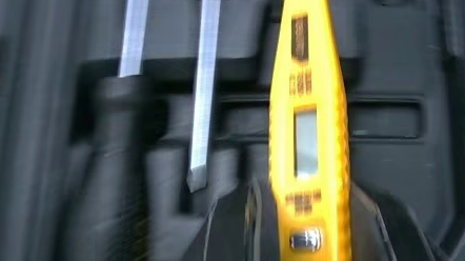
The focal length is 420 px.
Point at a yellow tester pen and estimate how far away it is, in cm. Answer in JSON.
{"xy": [310, 136], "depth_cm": 9.6}
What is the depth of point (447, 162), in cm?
12.7
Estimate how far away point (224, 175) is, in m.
0.126
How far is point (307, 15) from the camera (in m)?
0.106
